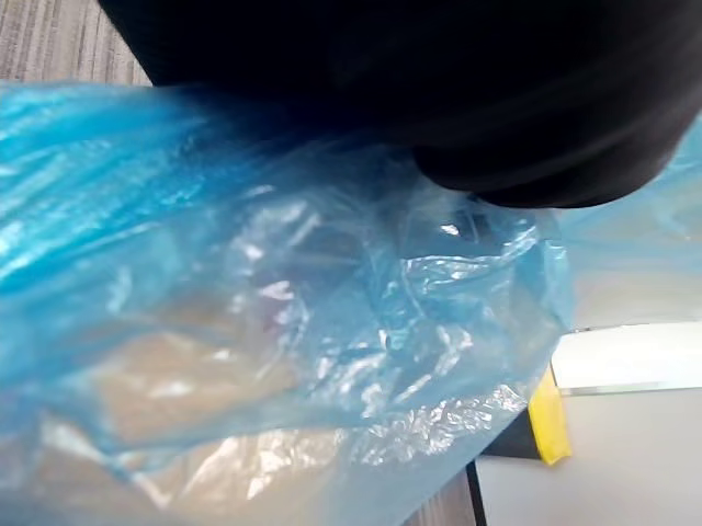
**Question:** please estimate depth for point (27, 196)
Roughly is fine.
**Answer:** 3 inches

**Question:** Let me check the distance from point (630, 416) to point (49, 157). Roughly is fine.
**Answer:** 64 inches

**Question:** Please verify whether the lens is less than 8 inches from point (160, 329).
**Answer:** yes

